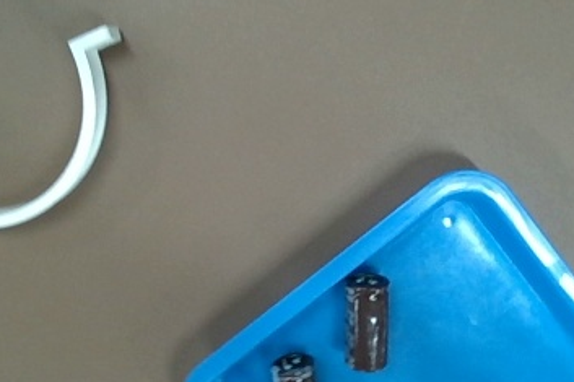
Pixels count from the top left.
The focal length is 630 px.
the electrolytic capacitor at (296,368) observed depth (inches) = 17
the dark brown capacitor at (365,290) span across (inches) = 1
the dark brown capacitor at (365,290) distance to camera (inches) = 16
